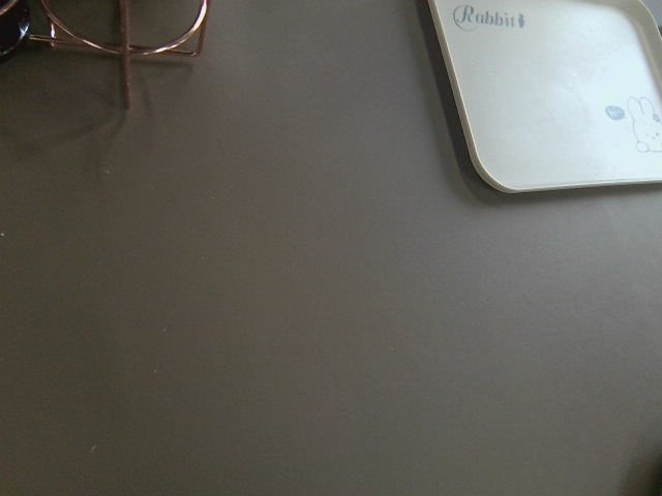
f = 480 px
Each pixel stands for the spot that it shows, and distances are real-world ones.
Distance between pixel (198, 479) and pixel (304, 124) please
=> 237mm
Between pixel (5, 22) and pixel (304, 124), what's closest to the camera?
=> pixel (5, 22)
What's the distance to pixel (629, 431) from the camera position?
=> 383mm
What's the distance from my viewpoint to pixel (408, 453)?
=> 310mm
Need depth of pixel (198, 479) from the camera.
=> 262mm
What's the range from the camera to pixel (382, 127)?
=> 370mm
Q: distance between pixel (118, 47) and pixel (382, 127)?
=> 190mm
